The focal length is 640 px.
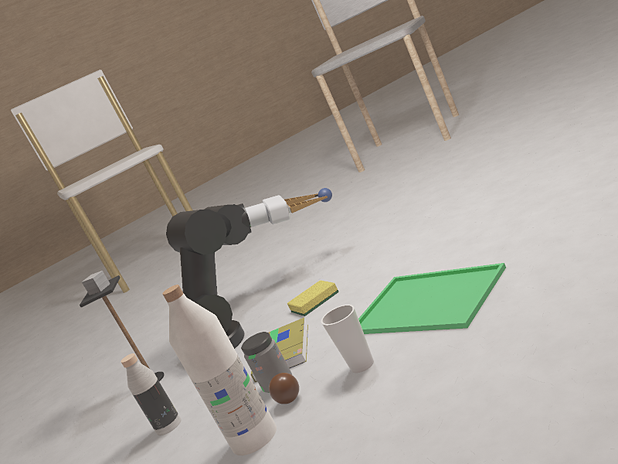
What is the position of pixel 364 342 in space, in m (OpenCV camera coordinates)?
(0.101, 0.203, 1.165)

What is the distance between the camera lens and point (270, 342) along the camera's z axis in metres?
1.238

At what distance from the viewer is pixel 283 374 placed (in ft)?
3.863

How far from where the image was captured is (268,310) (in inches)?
65.87

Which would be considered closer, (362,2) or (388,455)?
(388,455)

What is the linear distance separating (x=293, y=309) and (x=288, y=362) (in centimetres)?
26.7

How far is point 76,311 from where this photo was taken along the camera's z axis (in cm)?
265.4

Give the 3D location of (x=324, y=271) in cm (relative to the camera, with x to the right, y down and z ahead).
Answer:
(4.4, 10.8, 175.8)

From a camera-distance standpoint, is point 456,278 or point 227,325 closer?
point 456,278

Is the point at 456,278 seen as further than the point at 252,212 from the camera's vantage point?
No

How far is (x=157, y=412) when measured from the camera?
1.278 m

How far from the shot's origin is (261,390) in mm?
1280

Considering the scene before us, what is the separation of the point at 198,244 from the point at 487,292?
0.669 m

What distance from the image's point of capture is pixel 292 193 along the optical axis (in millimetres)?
2884

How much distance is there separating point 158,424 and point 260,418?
0.991 feet

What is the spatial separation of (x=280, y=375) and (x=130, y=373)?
31.3 cm

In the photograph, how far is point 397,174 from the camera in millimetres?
2368
